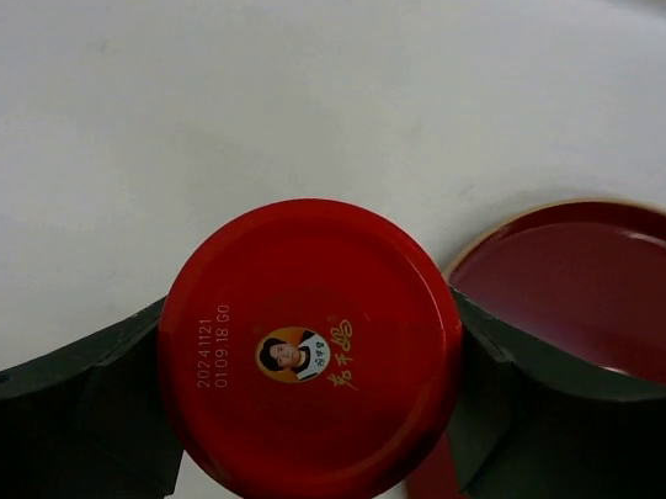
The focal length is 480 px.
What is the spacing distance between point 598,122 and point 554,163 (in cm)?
5.5

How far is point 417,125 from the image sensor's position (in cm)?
36.2

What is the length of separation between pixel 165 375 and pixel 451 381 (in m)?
0.045

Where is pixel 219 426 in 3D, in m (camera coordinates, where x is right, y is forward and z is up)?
(-0.020, 0.086, -0.032)

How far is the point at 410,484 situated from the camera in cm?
6.4

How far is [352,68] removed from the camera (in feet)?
1.213

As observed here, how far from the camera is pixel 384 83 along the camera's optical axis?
36.8cm

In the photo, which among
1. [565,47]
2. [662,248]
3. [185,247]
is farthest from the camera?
[565,47]

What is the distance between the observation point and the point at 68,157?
13.27 inches

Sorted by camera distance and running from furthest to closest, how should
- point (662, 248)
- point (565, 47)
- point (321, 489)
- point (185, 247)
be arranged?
point (565, 47) > point (662, 248) > point (185, 247) > point (321, 489)

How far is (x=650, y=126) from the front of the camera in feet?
1.238

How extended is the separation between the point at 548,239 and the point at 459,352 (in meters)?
0.277

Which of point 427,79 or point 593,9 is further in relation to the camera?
point 593,9

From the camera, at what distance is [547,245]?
1.125 ft

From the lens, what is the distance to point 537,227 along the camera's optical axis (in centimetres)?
34.0

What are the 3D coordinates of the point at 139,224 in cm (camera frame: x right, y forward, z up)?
(-13.3, 32.9, 1.7)

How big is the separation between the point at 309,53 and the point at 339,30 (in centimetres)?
3.2

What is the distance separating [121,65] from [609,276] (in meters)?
0.392

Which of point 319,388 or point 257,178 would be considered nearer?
point 319,388

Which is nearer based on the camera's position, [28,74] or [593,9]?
[28,74]

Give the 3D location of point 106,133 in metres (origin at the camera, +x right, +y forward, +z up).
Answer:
(-0.164, 0.343, 0.084)

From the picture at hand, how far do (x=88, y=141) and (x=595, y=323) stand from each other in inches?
15.01

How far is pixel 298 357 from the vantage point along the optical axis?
0.322 ft
